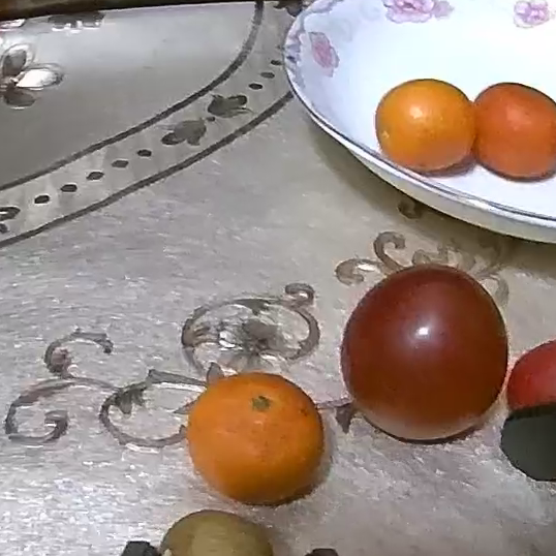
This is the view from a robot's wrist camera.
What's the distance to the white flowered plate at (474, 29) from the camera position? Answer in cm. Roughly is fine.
~30cm

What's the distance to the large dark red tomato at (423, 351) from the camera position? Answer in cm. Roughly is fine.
~17cm

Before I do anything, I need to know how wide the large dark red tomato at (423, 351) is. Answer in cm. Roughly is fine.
~4cm

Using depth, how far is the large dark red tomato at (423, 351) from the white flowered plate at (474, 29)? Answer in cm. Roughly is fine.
~21cm

